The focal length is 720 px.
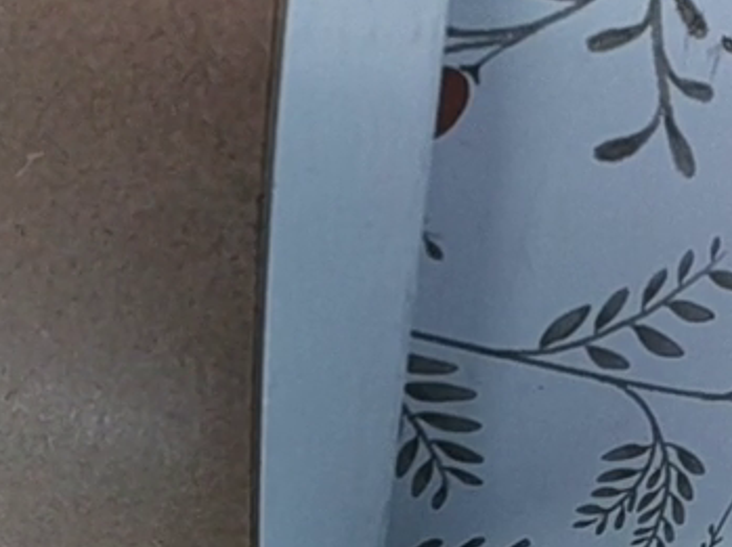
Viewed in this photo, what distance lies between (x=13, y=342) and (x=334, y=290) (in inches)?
1.58

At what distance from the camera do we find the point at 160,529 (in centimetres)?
8.7

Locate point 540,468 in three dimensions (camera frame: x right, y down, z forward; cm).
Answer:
(2.4, 2.6, 9.3)

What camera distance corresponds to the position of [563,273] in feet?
0.282

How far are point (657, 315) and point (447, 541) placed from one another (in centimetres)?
4.3

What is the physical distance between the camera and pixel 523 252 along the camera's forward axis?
0.085 m

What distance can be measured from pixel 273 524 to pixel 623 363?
0.049 meters

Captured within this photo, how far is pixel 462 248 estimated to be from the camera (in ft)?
0.281

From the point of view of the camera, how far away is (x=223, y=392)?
82 mm

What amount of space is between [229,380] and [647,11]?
66 millimetres

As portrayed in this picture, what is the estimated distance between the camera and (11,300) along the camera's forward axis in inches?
3.09

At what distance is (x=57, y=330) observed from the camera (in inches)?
3.13

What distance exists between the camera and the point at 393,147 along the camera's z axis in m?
0.074

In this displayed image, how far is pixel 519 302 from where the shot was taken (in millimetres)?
87

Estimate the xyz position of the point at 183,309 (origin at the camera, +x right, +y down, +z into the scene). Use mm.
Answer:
(-21, 4, 79)

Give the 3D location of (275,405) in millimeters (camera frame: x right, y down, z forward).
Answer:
(-10, 15, 78)
